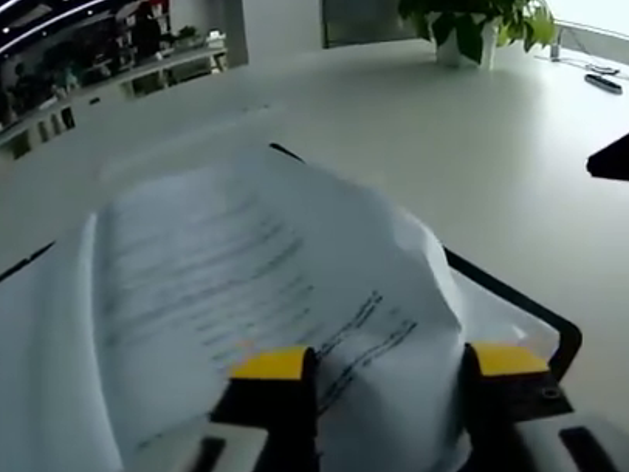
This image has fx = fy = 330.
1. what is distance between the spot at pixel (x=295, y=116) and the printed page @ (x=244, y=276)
Just about 29.4 cm.
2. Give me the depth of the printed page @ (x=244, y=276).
It's roughly 16.8 cm from the lens.
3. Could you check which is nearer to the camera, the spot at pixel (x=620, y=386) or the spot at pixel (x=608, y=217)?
Going with the spot at pixel (x=620, y=386).
